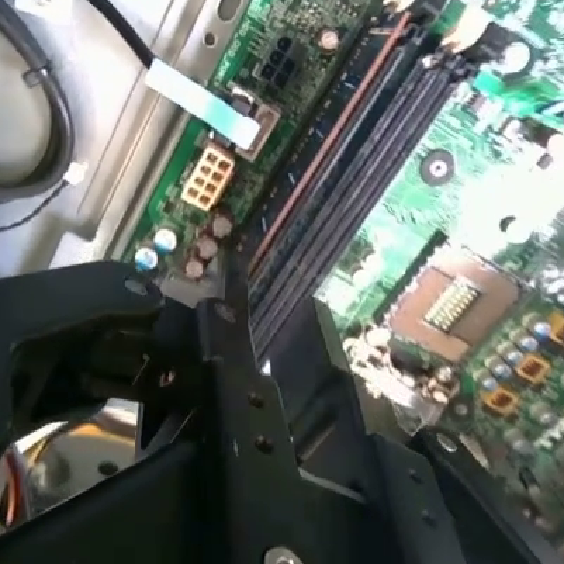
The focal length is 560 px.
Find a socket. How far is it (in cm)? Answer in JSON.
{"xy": [453, 298], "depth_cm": 21.2}
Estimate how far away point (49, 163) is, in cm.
19.5
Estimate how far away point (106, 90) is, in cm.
18.9
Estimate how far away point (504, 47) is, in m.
0.172
